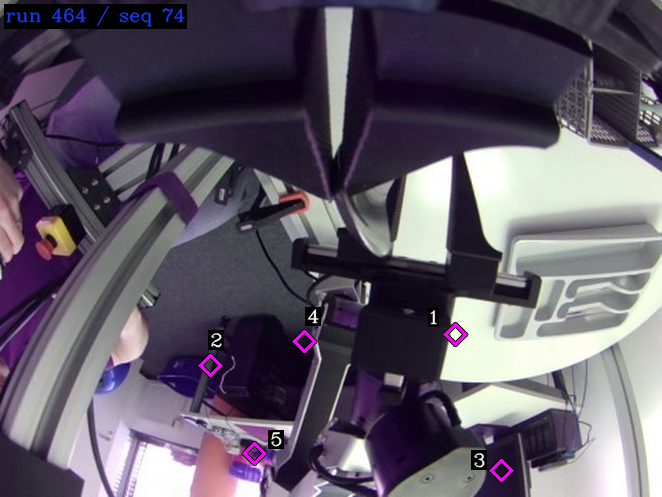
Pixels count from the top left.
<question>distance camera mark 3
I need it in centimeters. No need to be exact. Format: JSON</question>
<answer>{"answer_cm": 84}</answer>
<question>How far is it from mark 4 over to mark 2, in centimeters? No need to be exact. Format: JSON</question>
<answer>{"answer_cm": 66}</answer>
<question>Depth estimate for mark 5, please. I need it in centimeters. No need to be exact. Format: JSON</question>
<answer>{"answer_cm": 169}</answer>
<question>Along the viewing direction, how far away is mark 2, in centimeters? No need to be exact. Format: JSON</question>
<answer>{"answer_cm": 176}</answer>
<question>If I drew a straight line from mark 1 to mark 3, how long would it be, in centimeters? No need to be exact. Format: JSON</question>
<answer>{"answer_cm": 78}</answer>
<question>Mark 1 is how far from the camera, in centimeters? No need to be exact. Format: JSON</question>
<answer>{"answer_cm": 64}</answer>
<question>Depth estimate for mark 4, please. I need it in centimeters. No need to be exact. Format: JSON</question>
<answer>{"answer_cm": 206}</answer>
